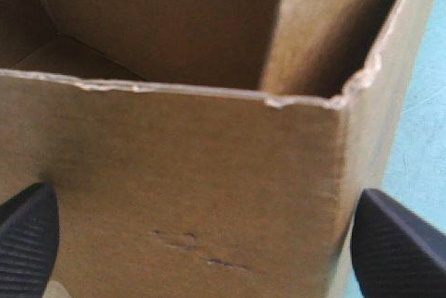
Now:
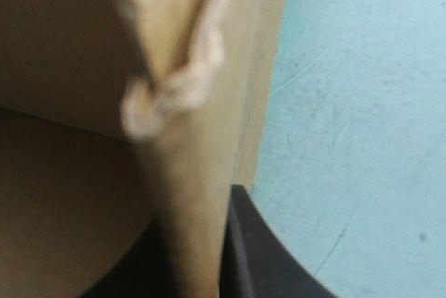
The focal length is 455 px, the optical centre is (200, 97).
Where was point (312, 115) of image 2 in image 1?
[428, 141]
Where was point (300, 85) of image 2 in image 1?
[418, 114]
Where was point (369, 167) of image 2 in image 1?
out of view
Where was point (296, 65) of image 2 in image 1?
[415, 97]
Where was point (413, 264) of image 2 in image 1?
out of view
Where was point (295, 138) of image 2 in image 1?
[410, 159]
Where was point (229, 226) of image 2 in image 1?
on the gripper
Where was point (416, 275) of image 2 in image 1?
out of view
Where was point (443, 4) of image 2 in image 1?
out of view
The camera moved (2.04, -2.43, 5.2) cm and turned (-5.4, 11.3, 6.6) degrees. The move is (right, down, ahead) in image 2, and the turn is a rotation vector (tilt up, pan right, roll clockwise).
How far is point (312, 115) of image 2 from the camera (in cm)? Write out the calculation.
Match in image 1: (428, 141)
Lens distortion: small
With the camera's turn undone = (428, 141) rotated by (5.4, -11.3, -6.6) degrees = (325, 77)
Parallax in y = 77 - 115 = -38 px
Pixels from centre = 77 - 97 = -20 px
Depth = (focal length * move down - pixels from centre * move ahead) / parallax = (455 * (-2.43) - (-20) * 5.2) / (-38) = (-1105.65 - (-104)) / (-38) = -1001.65 / (-38) = 26.4 cm
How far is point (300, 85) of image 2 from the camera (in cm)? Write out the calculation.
Match in image 1: (418, 114)
Lens distortion: small
With the camera's turn undone = (418, 114) rotated by (5.4, -11.3, -6.6) degrees = (315, 53)
Parallax in y = 53 - 85 = -32 px
Pixels from centre = 53 - 97 = -44 px
Depth = (focal length * move down - pixels from centre * move ahead) / parallax = (455 * (-2.43) - (-44) * 5.2) / (-32) = (-1105.65 - (-228.8)) / (-32) = -876.85 / (-32) = 27.4 cm
